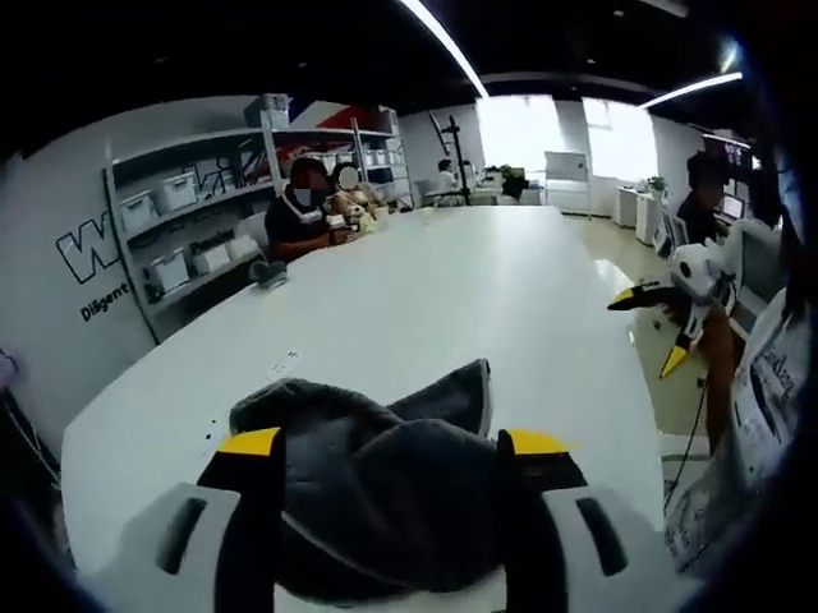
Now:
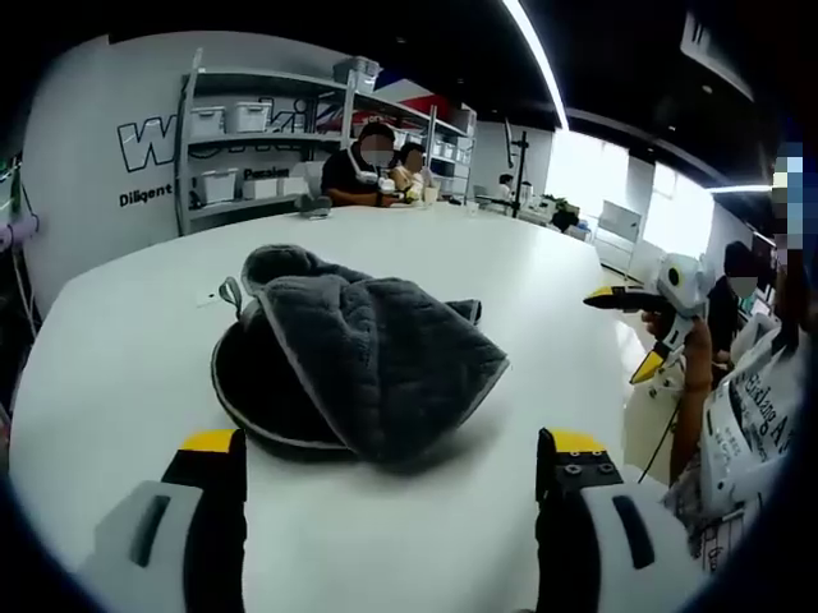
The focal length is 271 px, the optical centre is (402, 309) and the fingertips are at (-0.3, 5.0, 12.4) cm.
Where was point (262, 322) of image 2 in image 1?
[297, 530]
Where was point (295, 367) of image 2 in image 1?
[336, 556]
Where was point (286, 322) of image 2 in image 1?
[315, 527]
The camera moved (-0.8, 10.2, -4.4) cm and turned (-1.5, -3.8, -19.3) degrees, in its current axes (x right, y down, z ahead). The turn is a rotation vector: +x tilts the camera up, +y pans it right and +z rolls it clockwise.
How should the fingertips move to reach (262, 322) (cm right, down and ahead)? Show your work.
Same point in image 1: (297, 530)
Lens distortion: too large to triangulate
Depth by eye ≈ 17.7 cm
Right of the camera ≈ -10.1 cm
Down from the camera ≈ 1.0 cm
From the fingertips = (right, down, depth) - fingertips = (-10.1, 1.0, 17.7) - (-0.3, 5.0, 12.4) = (-9.8, -4.0, 5.3) cm
Between the fingers? no
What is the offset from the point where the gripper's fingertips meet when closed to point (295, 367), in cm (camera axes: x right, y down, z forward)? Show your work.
Same point in image 1: (336, 556)
Lens distortion: too large to triangulate
Depth by eye ≈ 16.3 cm
Right of the camera ≈ -6.9 cm
Down from the camera ≈ 3.8 cm
From the fingertips = (right, down, depth) - fingertips = (-6.9, 3.8, 16.3) - (-0.3, 5.0, 12.4) = (-6.6, -1.2, 3.9) cm
Between the fingers? no
